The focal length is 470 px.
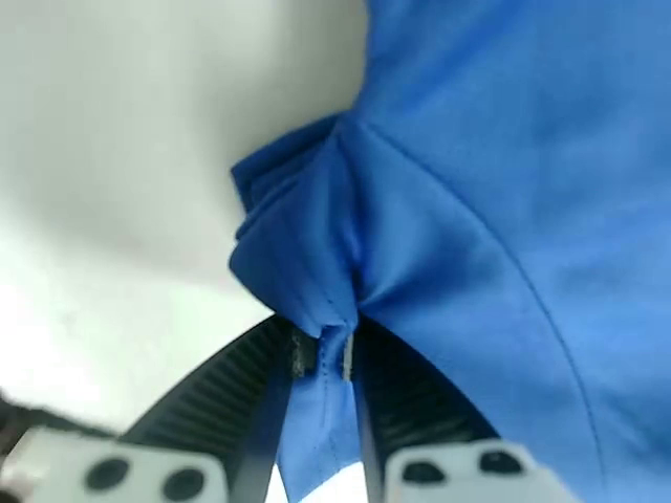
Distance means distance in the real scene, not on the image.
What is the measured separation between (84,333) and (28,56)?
8.3 cm

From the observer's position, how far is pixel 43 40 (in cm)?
8.7

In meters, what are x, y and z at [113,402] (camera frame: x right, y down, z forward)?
(-0.079, 0.052, 0.163)

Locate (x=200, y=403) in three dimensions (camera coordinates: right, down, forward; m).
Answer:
(-0.028, 0.029, 0.090)

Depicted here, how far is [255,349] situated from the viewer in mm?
107

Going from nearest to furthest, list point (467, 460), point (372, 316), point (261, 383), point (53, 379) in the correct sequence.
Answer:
point (467, 460), point (261, 383), point (372, 316), point (53, 379)

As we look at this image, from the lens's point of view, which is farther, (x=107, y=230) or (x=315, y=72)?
(x=107, y=230)

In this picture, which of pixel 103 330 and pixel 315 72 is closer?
pixel 315 72

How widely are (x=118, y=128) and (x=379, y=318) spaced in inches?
2.89

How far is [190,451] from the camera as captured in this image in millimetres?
80

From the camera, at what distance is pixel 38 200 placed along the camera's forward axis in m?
0.112

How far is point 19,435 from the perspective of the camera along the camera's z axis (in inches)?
6.99

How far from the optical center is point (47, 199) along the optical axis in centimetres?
11.1

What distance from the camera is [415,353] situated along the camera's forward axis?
10.7 centimetres

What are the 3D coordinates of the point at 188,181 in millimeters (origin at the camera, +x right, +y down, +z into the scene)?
(-34, -15, 102)

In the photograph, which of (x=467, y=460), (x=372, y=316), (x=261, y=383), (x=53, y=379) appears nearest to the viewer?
(x=467, y=460)

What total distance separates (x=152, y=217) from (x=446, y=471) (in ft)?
0.268

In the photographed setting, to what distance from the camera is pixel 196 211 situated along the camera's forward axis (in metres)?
0.106

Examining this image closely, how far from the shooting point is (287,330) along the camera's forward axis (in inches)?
4.55

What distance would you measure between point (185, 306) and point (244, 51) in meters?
0.071

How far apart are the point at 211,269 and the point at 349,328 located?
0.037m

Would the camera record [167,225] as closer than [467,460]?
No

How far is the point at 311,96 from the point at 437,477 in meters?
0.067
